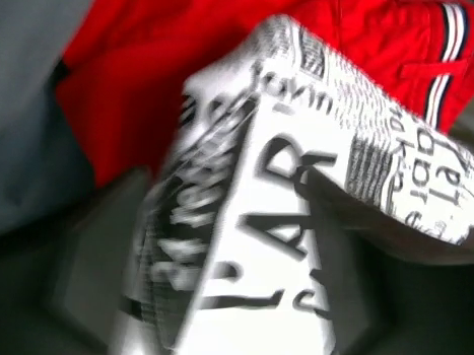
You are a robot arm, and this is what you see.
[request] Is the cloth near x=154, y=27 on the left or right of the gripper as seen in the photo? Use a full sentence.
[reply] Measured against the claw, the cloth near x=154, y=27 lies left.
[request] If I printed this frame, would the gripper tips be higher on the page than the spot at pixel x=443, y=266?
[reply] Yes.
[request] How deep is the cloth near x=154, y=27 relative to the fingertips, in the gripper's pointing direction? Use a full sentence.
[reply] Depth-wise, along the approach, the cloth near x=154, y=27 lies in front of the fingers by 0.114 m.
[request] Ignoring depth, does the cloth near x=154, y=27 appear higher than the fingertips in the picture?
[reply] Yes.
